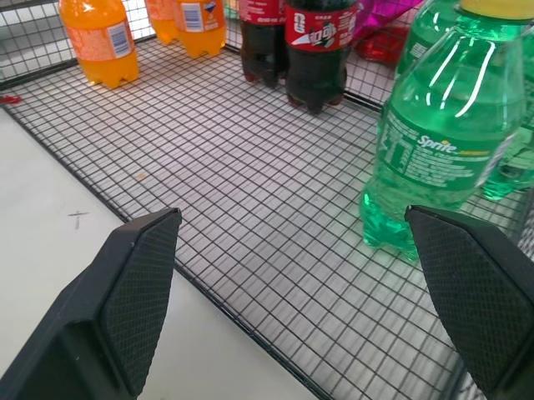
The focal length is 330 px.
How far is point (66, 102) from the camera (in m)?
0.350
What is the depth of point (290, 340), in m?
0.185
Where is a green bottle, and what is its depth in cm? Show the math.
Position in the image: (443, 133)
Edges: (388, 99), (507, 145)
Apparent size = sqrt((507 - 388)^2 + (145 - 99)^2) = 128 px
Actual size: about 6.0 cm
Depth = focal length * actual size / apparent size = 330 * 6.0 / 128 = 15.5 cm
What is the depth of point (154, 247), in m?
0.081
